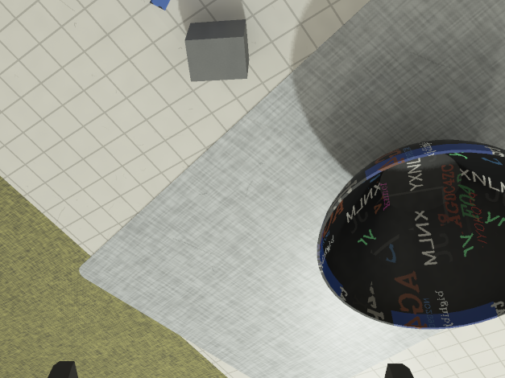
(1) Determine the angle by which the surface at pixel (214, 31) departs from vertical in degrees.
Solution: Approximately 0°.
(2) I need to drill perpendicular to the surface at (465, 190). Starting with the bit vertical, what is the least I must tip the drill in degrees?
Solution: Approximately 46°.
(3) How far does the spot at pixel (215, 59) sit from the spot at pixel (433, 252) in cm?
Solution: Approximately 19.2 cm.
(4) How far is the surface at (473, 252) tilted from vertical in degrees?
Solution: Approximately 37°.
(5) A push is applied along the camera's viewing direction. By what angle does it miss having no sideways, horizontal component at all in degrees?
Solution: Approximately 39°.
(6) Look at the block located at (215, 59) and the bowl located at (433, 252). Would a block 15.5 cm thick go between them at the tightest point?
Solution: No.
